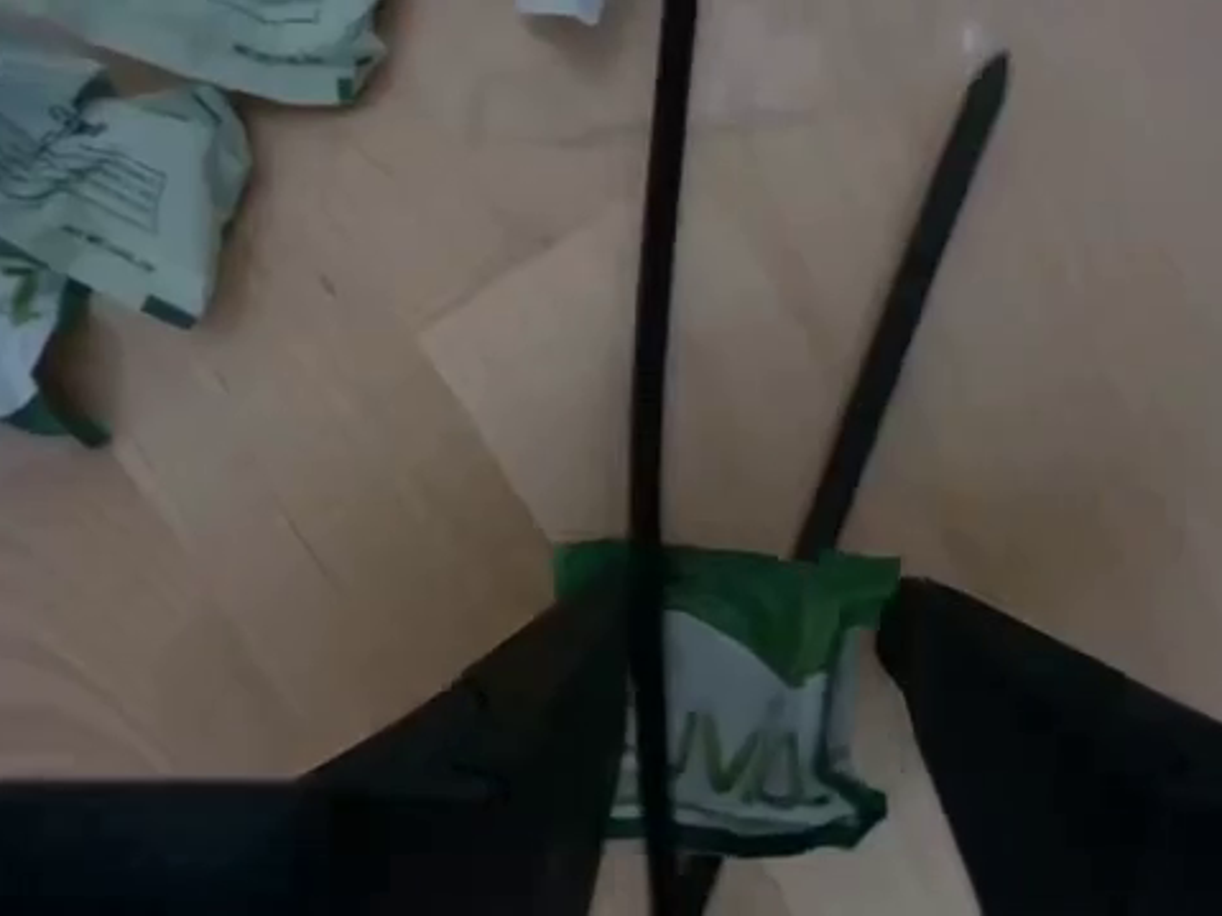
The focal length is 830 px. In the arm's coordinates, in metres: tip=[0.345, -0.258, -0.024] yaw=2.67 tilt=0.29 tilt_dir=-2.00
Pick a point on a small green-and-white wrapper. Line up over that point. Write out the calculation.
Small green-and-white wrapper: at (733, 713)
Where the gripper would land: (779, 609)
Gap right in the picture ≈ -0.007 m
Gap up in the picture ≈ -0.008 m
Picture right, in the arm's axes = (cos(yaw), sin(yaw)) = (cos(2.67), sin(2.67)) = (-0.891, 0.454)
Picture up, in the arm's axes = (-sin(yaw), cos(yaw)) = (-0.454, -0.891)
Move = gap right × picture right + gap up × picture up = -0.007 × (-0.891, 0.454) + (-0.008) × (-0.454, -0.891) = (0.010, 0.004) m
New position = tip + move = (0.345, -0.258) + (0.010, 0.004) = (0.355, -0.254) m
Length of the move = √(0.010² + 0.004²) = 0.011 m
Already lined up (within 0.02 m)? 0.011 < 0.02, so yes
